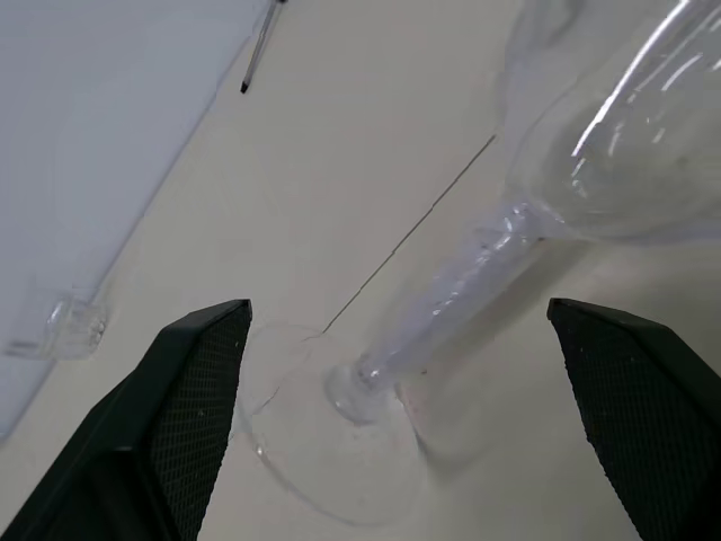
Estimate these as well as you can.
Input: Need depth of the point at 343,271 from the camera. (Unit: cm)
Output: About 22.7 cm.
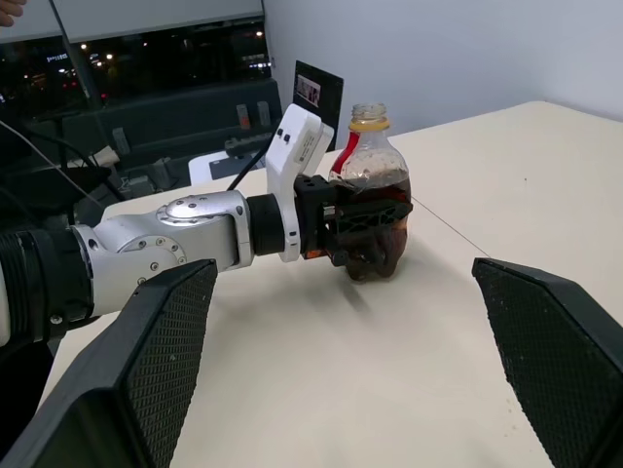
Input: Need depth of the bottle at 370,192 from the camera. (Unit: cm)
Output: About 30.7 cm.
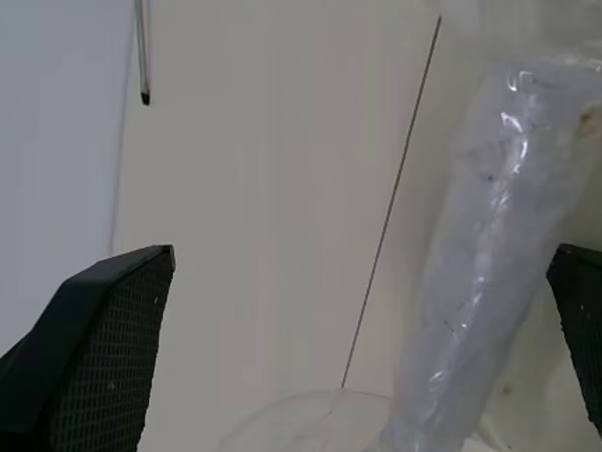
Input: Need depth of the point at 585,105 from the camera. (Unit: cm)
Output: About 8.0 cm.
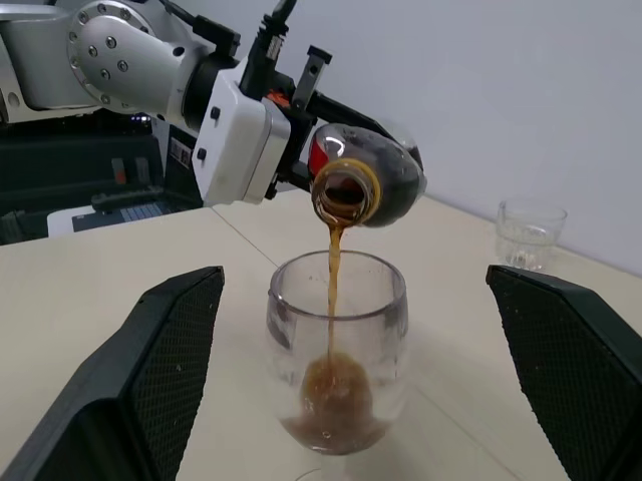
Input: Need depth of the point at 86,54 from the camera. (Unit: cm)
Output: About 22.1 cm.
